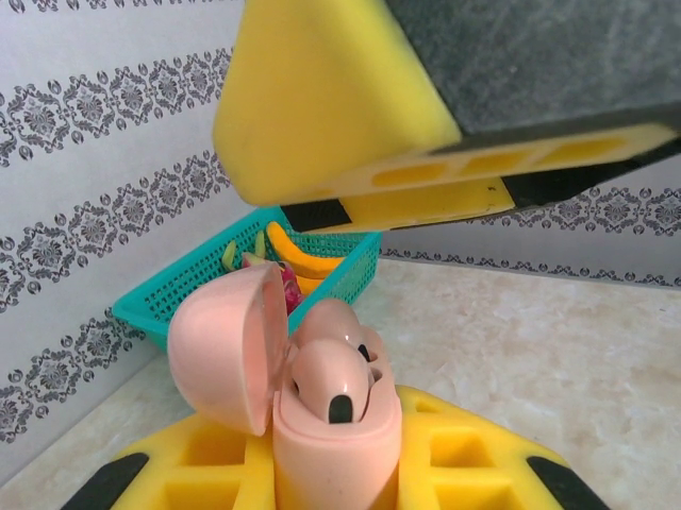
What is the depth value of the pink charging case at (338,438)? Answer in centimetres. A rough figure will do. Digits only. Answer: 6
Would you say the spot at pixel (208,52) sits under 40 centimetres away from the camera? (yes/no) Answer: no
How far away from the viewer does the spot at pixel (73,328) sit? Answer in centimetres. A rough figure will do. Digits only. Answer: 50
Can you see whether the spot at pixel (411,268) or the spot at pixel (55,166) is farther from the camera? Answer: spot at pixel (411,268)
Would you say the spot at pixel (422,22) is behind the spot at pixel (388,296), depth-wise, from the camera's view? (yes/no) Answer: no
